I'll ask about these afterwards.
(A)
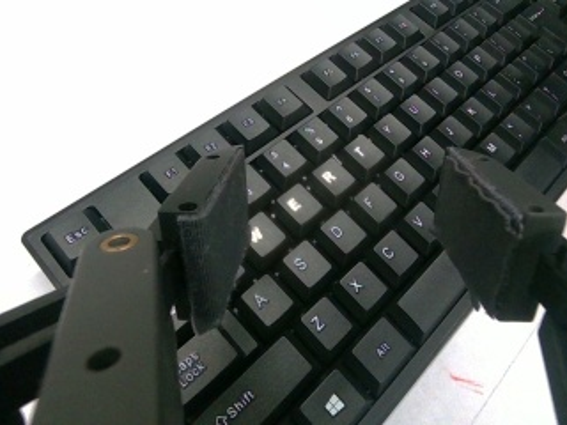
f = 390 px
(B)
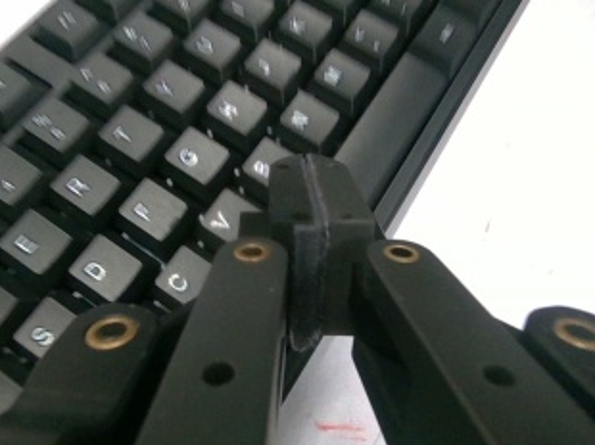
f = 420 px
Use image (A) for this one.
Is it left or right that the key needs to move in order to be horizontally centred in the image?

left

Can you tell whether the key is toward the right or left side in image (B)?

left

